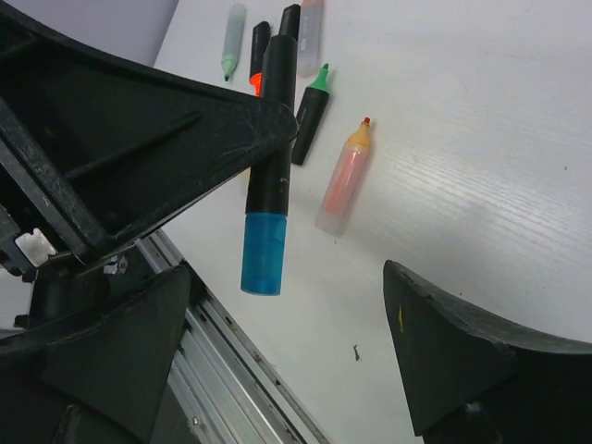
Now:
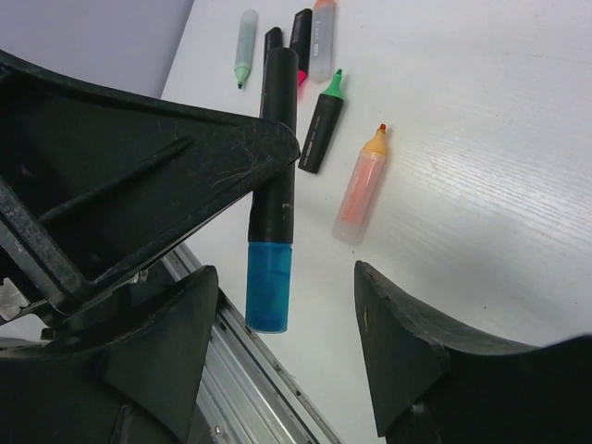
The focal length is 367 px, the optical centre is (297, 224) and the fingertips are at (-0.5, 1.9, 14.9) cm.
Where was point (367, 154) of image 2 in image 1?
[351, 145]
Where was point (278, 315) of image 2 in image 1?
[273, 280]
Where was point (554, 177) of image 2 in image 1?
[526, 169]
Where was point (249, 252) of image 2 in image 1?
[246, 223]
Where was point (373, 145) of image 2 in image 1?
[357, 137]
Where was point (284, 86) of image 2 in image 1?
[284, 69]
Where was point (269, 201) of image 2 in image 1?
[268, 175]
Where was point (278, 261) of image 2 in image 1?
[274, 230]
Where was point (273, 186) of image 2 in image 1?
[272, 162]
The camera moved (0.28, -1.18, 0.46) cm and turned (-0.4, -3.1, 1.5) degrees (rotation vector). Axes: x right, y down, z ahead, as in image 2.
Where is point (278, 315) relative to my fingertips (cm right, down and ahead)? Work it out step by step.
Match in image 1: (273, 280)
Lens distortion: small
Corrected for the turn = (273, 280) rotated by (0.4, 3.1, -1.5) degrees = (294, 278)
Disparity in y = 278 - 315 = -37 px
Pixels from centre = 278 - 224 = 54 px
Depth = (focal length × move down - pixels from centre × move ahead) / disparity = (367 × (-1.18) - 54 × 0.46) / (-37) = (-433.06 - 24.84) / (-37) = -457.9 / (-37) = 12.4 cm
Right of the camera = (x - centre x) × depth / focal length = (278 - 297) × 12.4 / 367 = -0.6 cm
Down from the camera = (y - centre y) × depth / focal length = (315 - 224) × 12.4 / 367 = 3.1 cm
From the fingertips = (right, down, depth) - fingertips = (-0.6, 3.1, 12.4) - (-0.5, 1.9, 14.9) = (-0.1, 1.2, -2.5) cm
Between the fingers? maybe
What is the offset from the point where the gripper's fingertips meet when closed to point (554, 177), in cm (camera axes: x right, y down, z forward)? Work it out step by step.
Match in image 1: (526, 169)
Lens distortion: small
Corrected for the turn = (526, 169) rotated by (0.4, 3.1, -1.5) degrees = (553, 158)
Disparity in y = 158 - 177 = -19 px
Pixels from centre = 158 - 224 = -66 px
Depth = (focal length × move down - pixels from centre × move ahead) / disparity = (367 × (-1.18) - (-66) × 0.46) / (-19) = (-433.06 - (-30.36)) / (-19) = -402.7 / (-19) = 21.2 cm
Right of the camera ≈ 15.1 cm
Down from the camera ≈ -2.8 cm
From the fingertips = (right, down, depth) - fingertips = (15.1, -2.8, 21.2) - (-0.5, 1.9, 14.9) = (15.6, -4.7, 6.3) cm
Between the fingers? no
